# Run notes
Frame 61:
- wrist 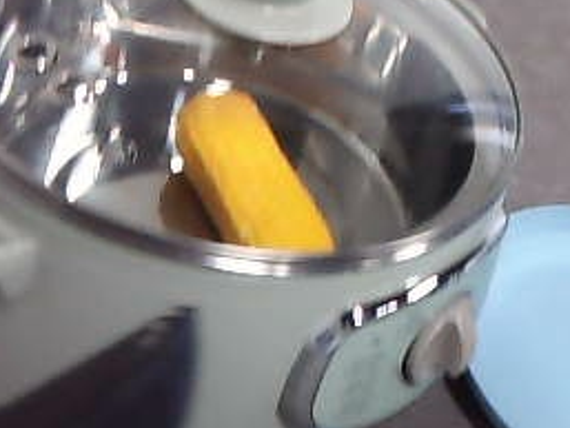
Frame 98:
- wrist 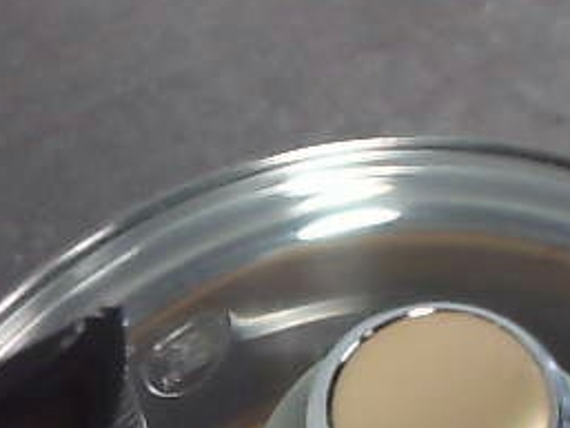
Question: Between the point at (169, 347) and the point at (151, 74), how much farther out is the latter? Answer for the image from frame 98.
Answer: 0.269 m

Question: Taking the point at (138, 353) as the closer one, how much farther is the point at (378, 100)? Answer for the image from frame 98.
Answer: 0.241 m

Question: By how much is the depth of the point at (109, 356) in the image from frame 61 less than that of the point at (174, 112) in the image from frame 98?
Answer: 0.410 m

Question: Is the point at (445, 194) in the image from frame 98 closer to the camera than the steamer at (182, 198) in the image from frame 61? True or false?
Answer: true

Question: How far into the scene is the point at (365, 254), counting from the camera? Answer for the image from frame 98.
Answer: 0.293 m

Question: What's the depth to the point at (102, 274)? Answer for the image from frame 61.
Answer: 0.342 m

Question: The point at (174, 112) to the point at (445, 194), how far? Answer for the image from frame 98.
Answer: 0.260 m

